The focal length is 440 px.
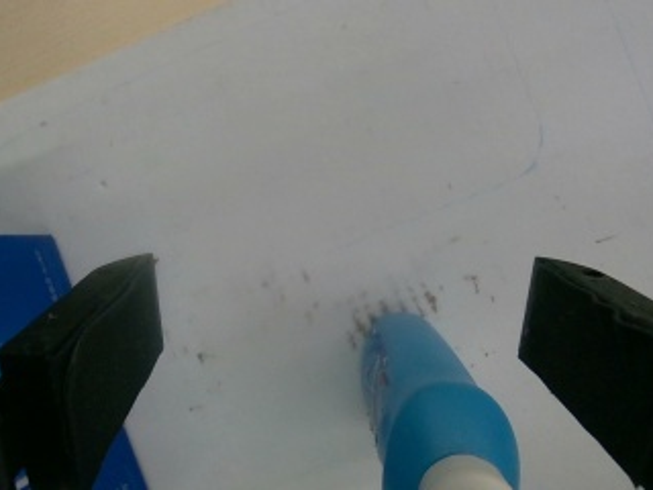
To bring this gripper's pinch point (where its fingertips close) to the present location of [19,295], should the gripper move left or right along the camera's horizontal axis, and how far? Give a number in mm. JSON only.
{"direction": "left", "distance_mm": 205}

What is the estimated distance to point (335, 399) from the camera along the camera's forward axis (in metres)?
0.338

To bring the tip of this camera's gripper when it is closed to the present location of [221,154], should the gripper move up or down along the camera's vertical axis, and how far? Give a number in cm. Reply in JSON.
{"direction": "up", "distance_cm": 7.7}

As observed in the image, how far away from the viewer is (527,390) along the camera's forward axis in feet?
1.103

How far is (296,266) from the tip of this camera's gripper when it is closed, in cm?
22.3

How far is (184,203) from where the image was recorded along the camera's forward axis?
0.335m

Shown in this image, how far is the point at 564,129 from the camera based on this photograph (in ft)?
1.084

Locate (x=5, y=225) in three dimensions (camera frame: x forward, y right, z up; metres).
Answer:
(0.338, -0.259, 0.016)

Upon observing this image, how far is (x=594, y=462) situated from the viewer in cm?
33.7

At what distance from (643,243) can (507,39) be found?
177 mm

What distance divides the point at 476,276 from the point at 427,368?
13.9 centimetres

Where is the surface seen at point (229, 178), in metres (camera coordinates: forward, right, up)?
(0.335, -0.074, 0.051)

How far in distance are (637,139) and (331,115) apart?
21.9cm

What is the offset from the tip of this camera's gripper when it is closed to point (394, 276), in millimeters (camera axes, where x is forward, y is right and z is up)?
(221, 49, -16)

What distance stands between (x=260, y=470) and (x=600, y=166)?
34.0 centimetres

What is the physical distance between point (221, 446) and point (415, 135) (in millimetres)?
280

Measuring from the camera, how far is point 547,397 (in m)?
0.336

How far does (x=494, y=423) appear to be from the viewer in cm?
17.7

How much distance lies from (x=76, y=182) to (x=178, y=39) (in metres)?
0.137

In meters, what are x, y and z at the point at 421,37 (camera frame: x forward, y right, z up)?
(0.330, 0.069, 0.152)

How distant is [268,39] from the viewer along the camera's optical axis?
33.2 centimetres

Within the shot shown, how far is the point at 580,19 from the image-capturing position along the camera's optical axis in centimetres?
32.8
